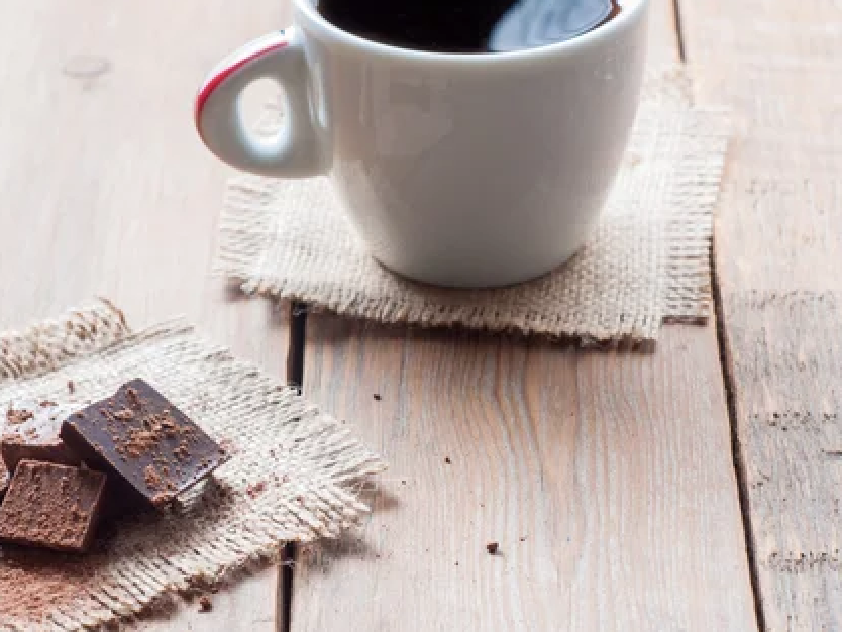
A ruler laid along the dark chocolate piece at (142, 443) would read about 3 cm.
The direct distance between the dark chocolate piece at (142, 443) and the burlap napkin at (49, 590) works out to 4 cm.
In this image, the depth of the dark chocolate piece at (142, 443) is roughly 56 cm.
